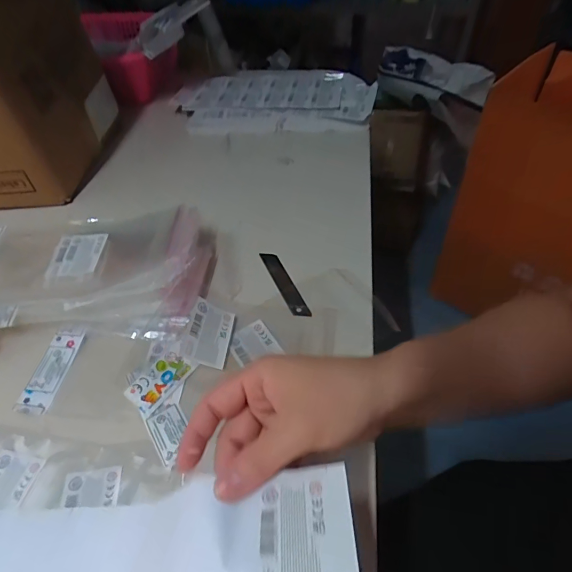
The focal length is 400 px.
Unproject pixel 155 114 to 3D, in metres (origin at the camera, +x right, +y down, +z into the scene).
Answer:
(-0.228, -0.298, 0.699)

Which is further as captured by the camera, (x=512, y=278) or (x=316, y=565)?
(x=512, y=278)

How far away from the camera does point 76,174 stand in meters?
0.542

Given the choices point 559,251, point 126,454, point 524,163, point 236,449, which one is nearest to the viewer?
point 236,449

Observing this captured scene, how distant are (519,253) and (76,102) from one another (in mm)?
1348

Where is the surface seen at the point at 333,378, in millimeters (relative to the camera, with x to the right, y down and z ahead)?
(29, 56, 247)

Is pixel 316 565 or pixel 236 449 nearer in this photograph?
pixel 316 565

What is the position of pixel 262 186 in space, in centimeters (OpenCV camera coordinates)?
(-3.8, -16.2, 65.4)

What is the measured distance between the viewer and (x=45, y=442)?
31.4cm

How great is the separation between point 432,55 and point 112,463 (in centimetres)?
183.7

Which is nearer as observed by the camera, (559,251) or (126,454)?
(126,454)

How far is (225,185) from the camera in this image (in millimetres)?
689

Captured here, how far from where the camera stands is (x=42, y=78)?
0.482 m

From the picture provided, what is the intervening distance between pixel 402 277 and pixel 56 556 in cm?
131.2

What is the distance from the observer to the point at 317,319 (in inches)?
15.13

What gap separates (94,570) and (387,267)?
4.159 ft

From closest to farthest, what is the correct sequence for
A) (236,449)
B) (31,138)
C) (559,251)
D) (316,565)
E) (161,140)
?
(316,565), (236,449), (31,138), (161,140), (559,251)

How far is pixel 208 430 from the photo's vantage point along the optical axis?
24.7 cm

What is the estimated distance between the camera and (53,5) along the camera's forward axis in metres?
0.496

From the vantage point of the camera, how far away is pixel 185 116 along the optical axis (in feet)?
2.243

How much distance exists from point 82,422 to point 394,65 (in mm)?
1650

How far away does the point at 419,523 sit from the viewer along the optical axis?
18.90 inches

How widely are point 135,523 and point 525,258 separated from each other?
1.449 metres
